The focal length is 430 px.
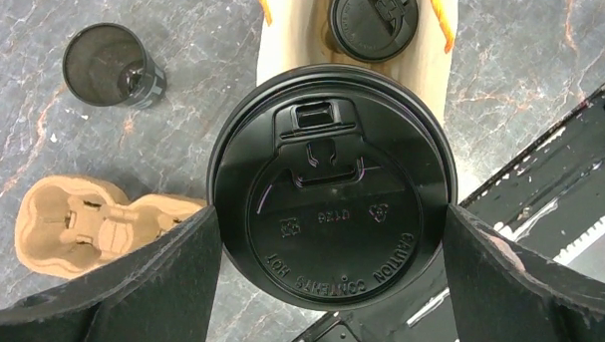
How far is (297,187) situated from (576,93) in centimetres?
50.3

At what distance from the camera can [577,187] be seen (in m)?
0.49

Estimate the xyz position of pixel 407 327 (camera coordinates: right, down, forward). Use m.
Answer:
(0.125, 0.185, 0.505)

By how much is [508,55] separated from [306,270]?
1.562ft

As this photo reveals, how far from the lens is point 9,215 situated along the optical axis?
56.5 cm

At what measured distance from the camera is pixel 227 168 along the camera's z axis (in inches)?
5.62

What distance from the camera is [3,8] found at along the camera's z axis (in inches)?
22.80

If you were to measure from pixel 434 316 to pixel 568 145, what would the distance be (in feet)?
0.87

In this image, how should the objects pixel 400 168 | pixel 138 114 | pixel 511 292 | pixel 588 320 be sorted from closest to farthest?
pixel 588 320 < pixel 511 292 < pixel 400 168 < pixel 138 114

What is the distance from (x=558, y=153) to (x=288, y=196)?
0.48 metres

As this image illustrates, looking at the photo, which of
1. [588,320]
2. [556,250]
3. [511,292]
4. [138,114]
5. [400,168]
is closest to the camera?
[588,320]

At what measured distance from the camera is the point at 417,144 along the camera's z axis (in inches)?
5.38

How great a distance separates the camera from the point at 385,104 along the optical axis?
0.14 metres

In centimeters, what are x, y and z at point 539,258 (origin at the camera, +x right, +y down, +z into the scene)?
(5.3, 2.0, 9.3)

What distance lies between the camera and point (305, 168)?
0.463ft

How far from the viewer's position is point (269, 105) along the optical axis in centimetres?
13.7

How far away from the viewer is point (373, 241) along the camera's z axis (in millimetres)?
146

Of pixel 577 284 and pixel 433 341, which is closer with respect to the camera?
pixel 577 284

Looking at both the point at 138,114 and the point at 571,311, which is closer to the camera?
the point at 571,311

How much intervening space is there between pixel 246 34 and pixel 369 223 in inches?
17.83

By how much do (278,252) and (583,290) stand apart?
9.6cm

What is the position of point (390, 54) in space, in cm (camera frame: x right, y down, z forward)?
(8.8, -11.6, 42.1)

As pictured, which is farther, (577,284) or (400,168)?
(400,168)
